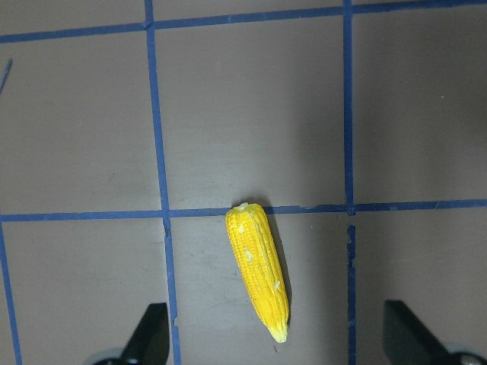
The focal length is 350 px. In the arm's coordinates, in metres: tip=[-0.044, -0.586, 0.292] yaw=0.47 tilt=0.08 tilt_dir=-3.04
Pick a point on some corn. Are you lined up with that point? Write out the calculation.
Corn: pixel (259, 270)
Where the gripper would land: (275, 209)
Offset right in the image ≈ -0.020 m
Offset up in the image ≈ -0.064 m
Image right, in the arm's axes = (cos(yaw), sin(yaw)) = (cos(0.47), sin(0.47)) = (0.892, 0.453)
Image up, in the arm's axes = (-sin(yaw), cos(yaw)) = (-0.453, 0.892)
Move = offset right × image right + offset up × image up = -0.020 × (0.892, 0.453) + (-0.064) × (-0.453, 0.892) = (0.011, -0.066) m
Goal = tip + move = (-0.044, -0.586) + (0.011, -0.066) = (-0.033, -0.652) m
Length of the move = √(0.011² + (-0.066)²) = 0.067 m
Lined up (within 0.02 m)? 0.067 ≥ 0.02, so no
